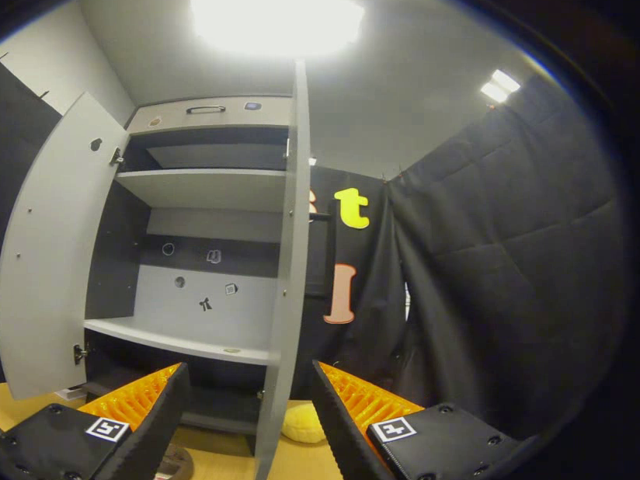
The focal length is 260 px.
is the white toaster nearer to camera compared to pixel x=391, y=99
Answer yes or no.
This image doesn't seem to have a white toaster in it.

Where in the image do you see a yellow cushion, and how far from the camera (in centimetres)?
x=303, y=425, 49 cm

